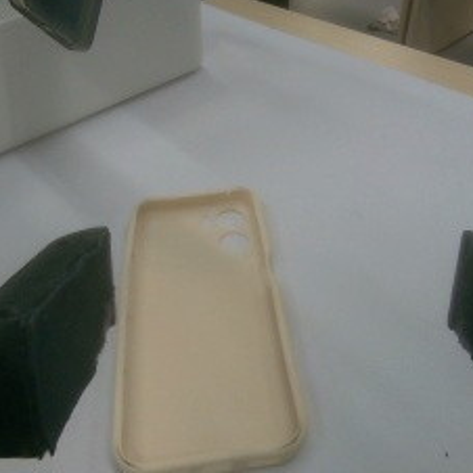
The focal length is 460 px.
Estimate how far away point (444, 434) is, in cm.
18.8
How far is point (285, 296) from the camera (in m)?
0.25
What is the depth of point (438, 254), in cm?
26.1
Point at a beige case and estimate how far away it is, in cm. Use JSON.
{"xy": [208, 402], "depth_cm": 20.4}
